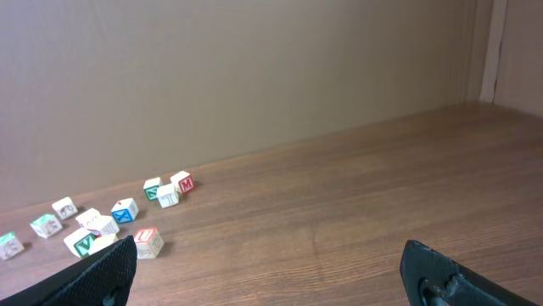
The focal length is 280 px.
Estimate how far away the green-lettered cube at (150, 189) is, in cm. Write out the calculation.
True size ≈ 4.2 cm
Endpoints: (147, 198), (156, 178)
Size in pixels = sqrt((156 - 147)^2 + (198 - 178)^2) = 22 px
Depth = focal length * true size / size in pixels = 280 * 4.2 / 22 = 53.5 cm
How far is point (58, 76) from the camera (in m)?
0.533
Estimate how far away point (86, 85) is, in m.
0.546
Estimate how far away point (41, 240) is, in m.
0.492
